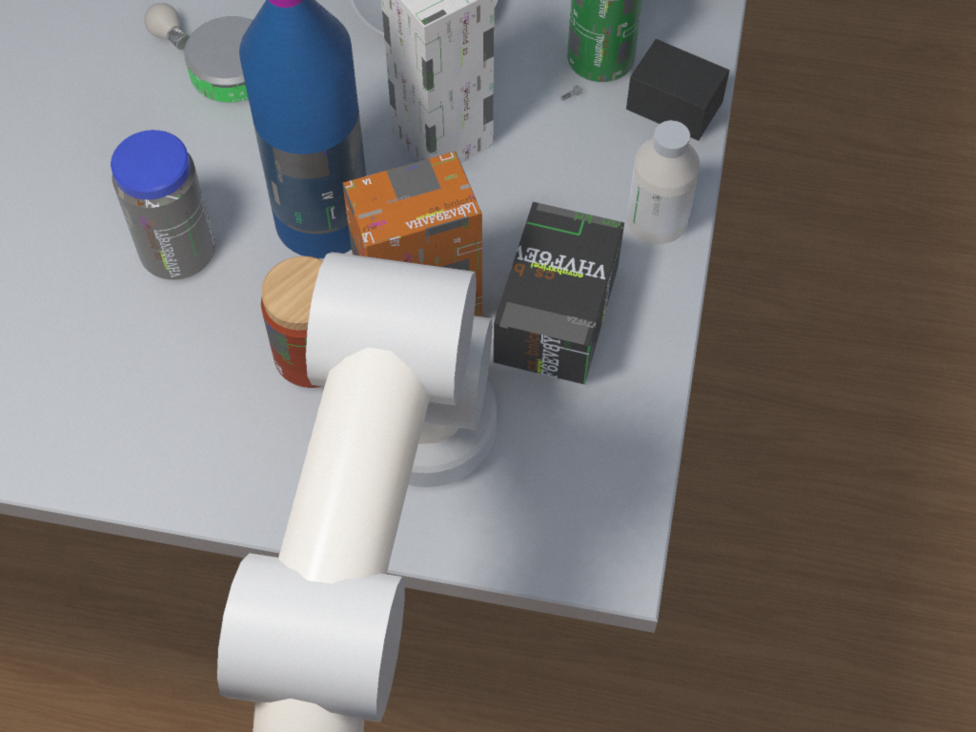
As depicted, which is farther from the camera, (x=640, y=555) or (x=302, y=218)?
(x=302, y=218)

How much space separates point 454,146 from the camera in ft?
4.57

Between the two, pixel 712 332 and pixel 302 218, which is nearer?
pixel 302 218

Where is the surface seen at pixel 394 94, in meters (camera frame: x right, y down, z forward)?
(-0.086, -0.247, 1.383)

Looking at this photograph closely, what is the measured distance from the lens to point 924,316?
224.7cm

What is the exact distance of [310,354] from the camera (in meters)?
0.96

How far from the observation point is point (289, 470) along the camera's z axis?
126.7cm

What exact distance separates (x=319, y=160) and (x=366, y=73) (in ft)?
0.84

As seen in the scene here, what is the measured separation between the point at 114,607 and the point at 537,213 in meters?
1.00

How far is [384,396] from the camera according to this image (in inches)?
37.31

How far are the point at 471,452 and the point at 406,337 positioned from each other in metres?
0.30

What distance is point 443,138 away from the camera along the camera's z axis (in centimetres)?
137.2

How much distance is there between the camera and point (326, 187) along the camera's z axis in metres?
1.28

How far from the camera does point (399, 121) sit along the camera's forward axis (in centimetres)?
140.7

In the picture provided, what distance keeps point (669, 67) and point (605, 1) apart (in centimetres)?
9.5

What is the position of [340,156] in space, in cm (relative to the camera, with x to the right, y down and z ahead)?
(-12.2, -17.3, 125.6)

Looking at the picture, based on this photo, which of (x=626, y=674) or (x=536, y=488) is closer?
(x=536, y=488)
